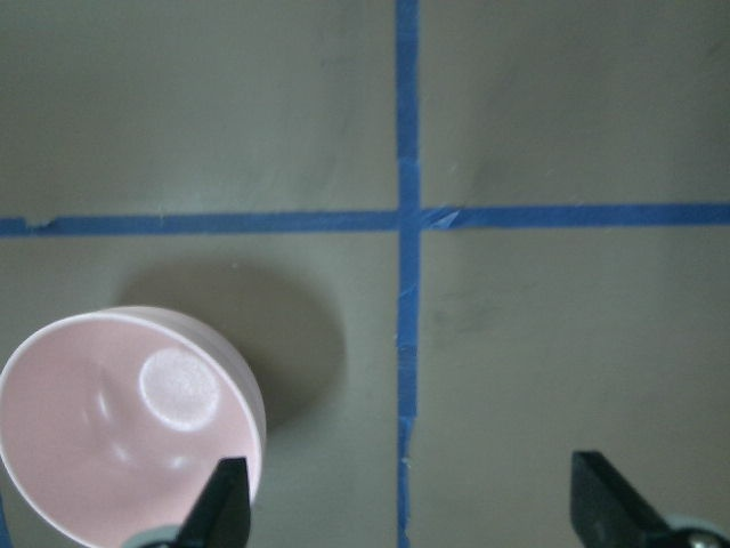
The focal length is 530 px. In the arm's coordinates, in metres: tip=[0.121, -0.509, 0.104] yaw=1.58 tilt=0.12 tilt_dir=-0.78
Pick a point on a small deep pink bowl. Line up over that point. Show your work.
Small deep pink bowl: pixel (126, 402)
Spot straight below the gripper: (411, 353)
Offset right in the picture: about -0.147 m
Offset up in the picture: about -0.026 m
Picture right, in the arm's axes = (cos(yaw), sin(yaw)) = (cos(1.58), sin(1.58)) = (-0.009, 1.000)
Picture up, in the arm's axes = (-sin(yaw), cos(yaw)) = (-1.000, -0.009)
Move = offset right * picture right + offset up * picture up = -0.147 * (-0.009, 1.000) + (-0.026) * (-1.000, -0.009) = (0.027, -0.147) m
Goal = tip + move = (0.121, -0.509) + (0.027, -0.147) = (0.148, -0.656) m
Distance to move = sqrt(0.027^2 + (-0.147)^2) = 0.149 m
Lined up before the move (within 0.02 m)? 0.149 >= 0.02, so no
